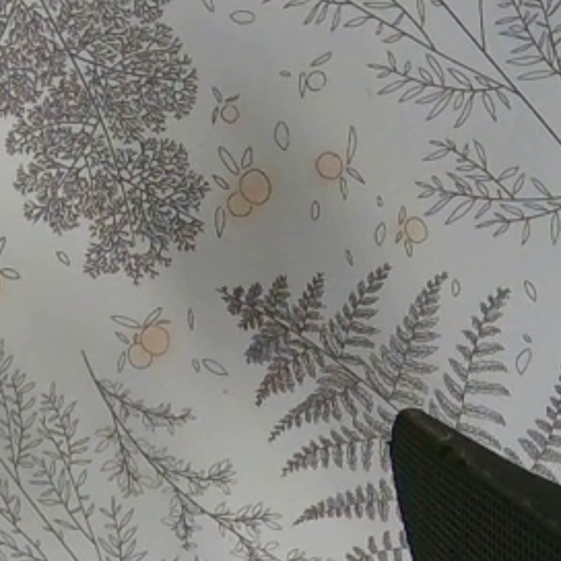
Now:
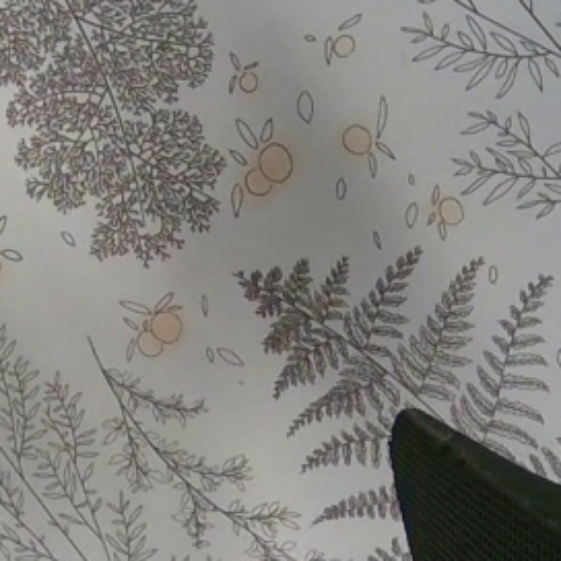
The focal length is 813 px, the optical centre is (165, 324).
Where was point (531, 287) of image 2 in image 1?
[490, 299]
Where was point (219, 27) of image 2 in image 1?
[202, 64]
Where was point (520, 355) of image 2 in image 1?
[483, 362]
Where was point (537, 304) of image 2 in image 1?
[496, 314]
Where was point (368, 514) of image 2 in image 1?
[345, 514]
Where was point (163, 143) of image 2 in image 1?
[152, 169]
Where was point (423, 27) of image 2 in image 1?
[387, 64]
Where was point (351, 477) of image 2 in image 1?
[329, 479]
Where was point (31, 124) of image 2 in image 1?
[29, 152]
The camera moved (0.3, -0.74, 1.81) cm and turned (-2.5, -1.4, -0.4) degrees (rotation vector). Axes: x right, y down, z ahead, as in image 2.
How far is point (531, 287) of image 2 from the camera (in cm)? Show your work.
Same point in image 1: (490, 299)
Lens distortion: small
With the camera's turn undone = (490, 299) rotated by (2.5, 1.4, 0.4) degrees = (514, 265)
Shift in y = 265 − 287 = -22 px
Pixels from centre = 265 − 324 = -59 px
Depth = (focal length × move down − pixels from centre × move ahead) ÷ shift = (813 × (-0.74) − (-59) × 1.81) ÷ (-22) = (-601.62 − (-106.79)) ÷ (-22) = -494.83 ÷ (-22) = 22.5 cm
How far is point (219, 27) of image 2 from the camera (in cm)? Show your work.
Same point in image 1: (202, 64)
Lens distortion: small
With the camera's turn undone = (202, 64) rotated by (2.5, 1.4, 0.4) degrees = (225, 24)
Shift in x = 225 − 219 = 6 px, too small to triangulate
Depth ≈ 23.3 cm
